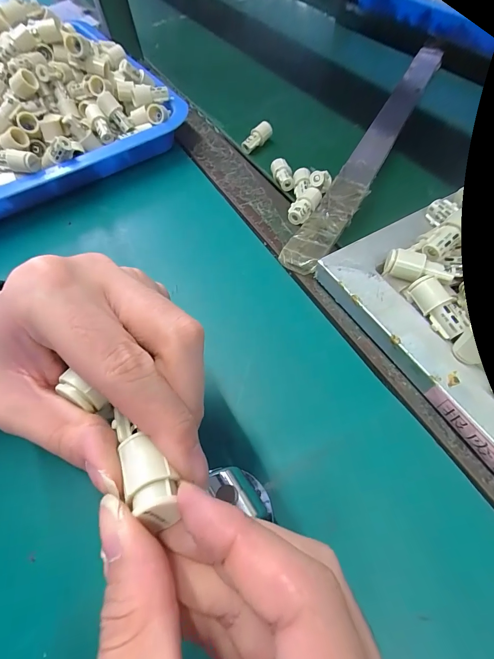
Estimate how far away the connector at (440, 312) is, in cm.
21.2
